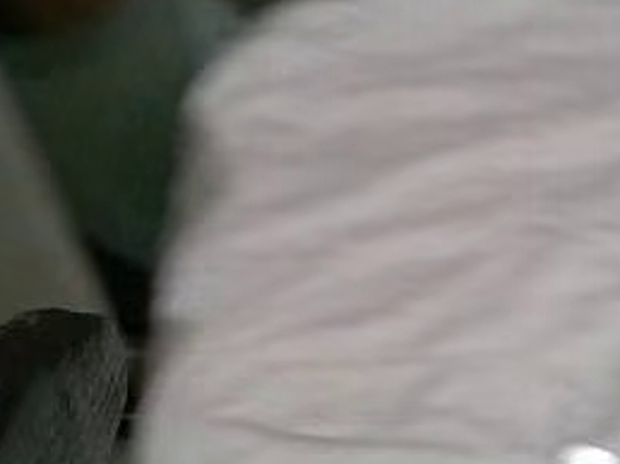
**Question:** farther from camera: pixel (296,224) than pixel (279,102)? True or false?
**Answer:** False

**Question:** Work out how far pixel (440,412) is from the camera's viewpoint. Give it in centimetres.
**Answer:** I'd estimate 50.6 centimetres.

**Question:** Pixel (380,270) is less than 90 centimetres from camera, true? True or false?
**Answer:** True

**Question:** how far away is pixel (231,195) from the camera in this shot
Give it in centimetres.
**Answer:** It's 79.0 centimetres away.

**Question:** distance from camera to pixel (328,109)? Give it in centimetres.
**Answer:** Close to 84.9 centimetres.

